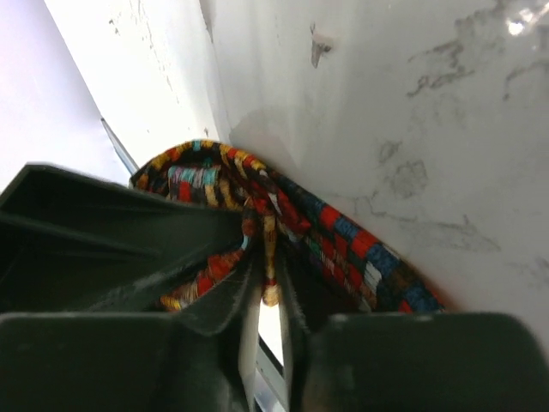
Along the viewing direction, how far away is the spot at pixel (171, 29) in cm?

14.0

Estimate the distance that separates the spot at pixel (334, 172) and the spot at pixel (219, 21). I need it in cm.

6.0

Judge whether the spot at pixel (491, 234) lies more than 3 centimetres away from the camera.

yes

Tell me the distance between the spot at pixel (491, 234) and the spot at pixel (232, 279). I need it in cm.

7.0

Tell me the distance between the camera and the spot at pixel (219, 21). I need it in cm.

10.4

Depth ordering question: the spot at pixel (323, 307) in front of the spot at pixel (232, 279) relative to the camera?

yes

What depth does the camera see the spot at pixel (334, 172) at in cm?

9.2

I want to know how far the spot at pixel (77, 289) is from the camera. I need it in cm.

10.4

